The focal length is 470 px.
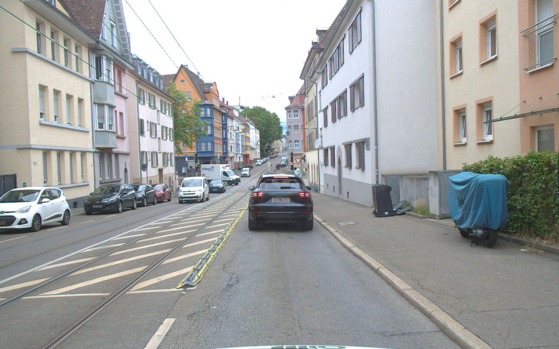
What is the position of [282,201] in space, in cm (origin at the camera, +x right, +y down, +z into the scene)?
(-4, 81, 1335)

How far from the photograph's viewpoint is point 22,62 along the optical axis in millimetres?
23348

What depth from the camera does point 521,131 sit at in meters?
14.0

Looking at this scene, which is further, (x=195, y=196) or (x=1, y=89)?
(x=195, y=196)

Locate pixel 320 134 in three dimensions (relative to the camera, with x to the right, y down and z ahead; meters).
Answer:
(3.20, -3.15, 41.26)

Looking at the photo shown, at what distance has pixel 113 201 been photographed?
2427 cm

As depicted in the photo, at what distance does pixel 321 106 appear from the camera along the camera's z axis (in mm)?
41096

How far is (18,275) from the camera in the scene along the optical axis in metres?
8.36

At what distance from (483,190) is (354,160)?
53.7ft

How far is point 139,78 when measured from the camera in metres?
43.1

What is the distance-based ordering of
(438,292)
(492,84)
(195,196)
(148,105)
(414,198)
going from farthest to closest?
(148,105), (195,196), (414,198), (492,84), (438,292)

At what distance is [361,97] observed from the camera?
22413mm

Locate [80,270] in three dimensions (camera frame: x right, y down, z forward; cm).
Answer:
(-383, 177, 883)

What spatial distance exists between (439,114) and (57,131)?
20413 millimetres

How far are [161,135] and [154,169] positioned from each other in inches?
204

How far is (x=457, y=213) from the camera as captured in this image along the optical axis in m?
9.91

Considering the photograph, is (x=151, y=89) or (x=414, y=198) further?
(x=151, y=89)

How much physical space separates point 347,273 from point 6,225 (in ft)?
42.3

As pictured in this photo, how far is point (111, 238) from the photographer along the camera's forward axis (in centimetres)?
1354

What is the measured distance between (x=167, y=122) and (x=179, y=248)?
153ft

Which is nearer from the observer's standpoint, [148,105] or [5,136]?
[5,136]

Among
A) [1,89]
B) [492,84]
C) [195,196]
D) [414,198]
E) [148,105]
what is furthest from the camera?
[148,105]

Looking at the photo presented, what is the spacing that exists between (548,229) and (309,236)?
626 centimetres
